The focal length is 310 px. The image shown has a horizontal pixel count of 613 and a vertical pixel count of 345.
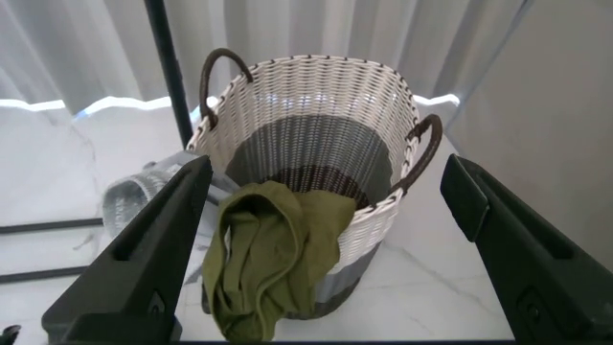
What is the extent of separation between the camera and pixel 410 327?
0.722 m

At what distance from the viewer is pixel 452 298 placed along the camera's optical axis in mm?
778

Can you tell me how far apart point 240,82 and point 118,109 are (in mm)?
878

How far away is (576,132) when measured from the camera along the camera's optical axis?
2.554 ft

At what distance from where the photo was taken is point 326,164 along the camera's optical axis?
0.831m

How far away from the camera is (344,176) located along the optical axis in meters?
0.832

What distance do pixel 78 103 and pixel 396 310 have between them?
1.291 meters

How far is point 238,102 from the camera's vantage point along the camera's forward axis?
0.552 meters

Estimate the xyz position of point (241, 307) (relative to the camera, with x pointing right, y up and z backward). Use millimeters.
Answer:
(-64, -138, -318)

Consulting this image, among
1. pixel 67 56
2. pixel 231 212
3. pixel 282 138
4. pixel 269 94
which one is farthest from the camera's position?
pixel 67 56

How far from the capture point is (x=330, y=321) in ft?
2.359

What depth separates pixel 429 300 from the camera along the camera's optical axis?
773 millimetres

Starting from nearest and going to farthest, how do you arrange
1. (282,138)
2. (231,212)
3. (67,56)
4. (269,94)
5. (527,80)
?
(231,212) < (269,94) < (282,138) < (527,80) < (67,56)

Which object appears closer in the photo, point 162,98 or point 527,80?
point 527,80

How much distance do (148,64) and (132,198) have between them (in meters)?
1.001

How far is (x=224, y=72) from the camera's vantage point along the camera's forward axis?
114.1 cm

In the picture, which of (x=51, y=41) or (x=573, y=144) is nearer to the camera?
(x=573, y=144)

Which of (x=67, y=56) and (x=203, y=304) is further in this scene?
(x=67, y=56)

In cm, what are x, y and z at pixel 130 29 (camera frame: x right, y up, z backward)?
(-58.5, 48.5, -103.4)

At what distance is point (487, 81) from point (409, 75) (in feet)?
1.000

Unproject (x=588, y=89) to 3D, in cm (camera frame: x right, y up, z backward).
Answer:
(70.1, 20.6, -75.4)

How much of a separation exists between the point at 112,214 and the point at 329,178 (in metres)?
0.581

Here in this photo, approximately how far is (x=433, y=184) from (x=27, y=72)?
148.9 centimetres
